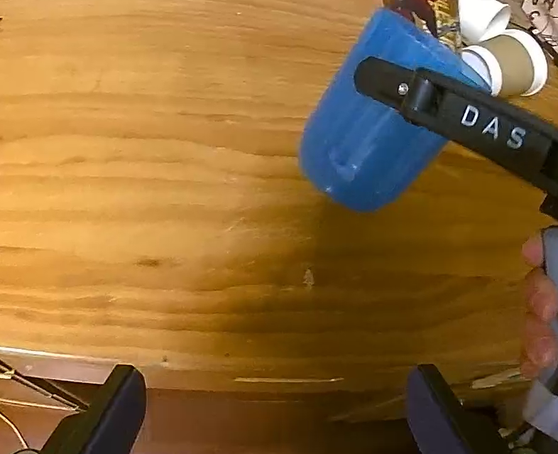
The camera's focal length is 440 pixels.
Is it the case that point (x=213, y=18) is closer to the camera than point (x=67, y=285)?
No.

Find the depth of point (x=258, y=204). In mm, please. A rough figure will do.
267 mm.

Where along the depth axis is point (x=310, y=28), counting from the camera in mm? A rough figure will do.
377 mm.

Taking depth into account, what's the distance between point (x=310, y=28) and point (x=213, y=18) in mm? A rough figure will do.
89 mm.

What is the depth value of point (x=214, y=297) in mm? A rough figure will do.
232 mm.

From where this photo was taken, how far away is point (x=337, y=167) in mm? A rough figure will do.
219 mm.

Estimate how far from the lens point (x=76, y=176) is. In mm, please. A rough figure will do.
250 mm.

